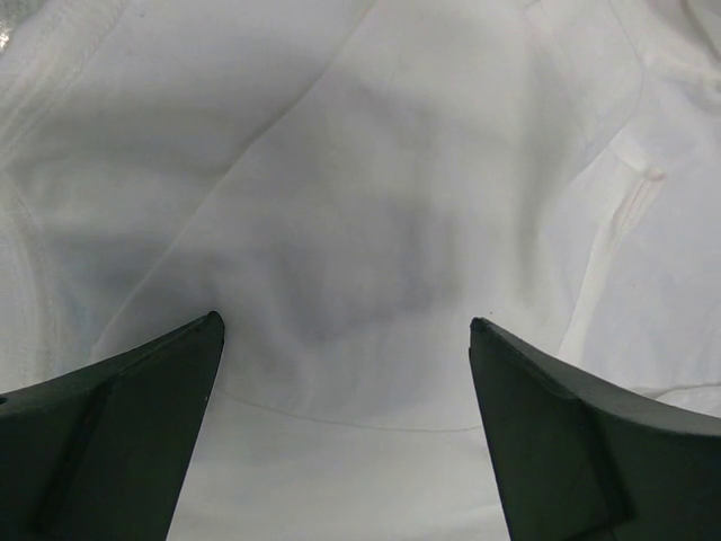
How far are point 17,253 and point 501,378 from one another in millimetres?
136

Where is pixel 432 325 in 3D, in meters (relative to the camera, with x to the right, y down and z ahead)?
(0.033, 0.023, 0.201)

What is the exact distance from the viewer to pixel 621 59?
198 millimetres

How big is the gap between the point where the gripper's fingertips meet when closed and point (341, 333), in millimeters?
31

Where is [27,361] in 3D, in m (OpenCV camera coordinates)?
(-0.100, 0.026, 0.131)

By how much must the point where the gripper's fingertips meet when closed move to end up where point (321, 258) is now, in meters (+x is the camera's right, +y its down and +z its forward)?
(-0.008, -0.023, 0.015)

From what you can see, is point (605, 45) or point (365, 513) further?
point (365, 513)

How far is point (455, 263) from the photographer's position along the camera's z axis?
7.66 inches

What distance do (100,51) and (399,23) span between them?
92 mm

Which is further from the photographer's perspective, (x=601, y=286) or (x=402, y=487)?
(x=601, y=286)

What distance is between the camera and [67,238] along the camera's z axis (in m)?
0.125

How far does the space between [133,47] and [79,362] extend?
95 mm

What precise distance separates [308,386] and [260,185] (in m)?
0.084

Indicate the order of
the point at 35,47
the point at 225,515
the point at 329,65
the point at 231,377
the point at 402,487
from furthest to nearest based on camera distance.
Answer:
the point at 402,487, the point at 225,515, the point at 231,377, the point at 329,65, the point at 35,47

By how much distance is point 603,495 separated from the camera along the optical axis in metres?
0.066

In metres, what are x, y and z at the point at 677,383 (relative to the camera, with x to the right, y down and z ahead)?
(0.246, 0.085, 0.337)

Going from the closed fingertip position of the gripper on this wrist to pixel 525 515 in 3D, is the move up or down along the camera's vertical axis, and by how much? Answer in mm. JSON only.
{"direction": "down", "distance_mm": 36}

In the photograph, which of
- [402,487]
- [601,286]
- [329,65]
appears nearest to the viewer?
[329,65]

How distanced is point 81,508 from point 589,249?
23.9 centimetres

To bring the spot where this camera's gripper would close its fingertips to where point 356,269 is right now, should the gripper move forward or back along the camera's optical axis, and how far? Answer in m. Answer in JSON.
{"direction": "forward", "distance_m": 0.024}

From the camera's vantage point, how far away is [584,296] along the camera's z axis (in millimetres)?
246

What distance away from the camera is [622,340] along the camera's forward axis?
280 millimetres

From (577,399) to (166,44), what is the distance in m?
0.133

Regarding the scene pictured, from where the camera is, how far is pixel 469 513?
26.7 centimetres

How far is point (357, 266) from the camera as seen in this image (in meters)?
0.173

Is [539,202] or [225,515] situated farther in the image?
[539,202]

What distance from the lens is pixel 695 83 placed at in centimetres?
22.7
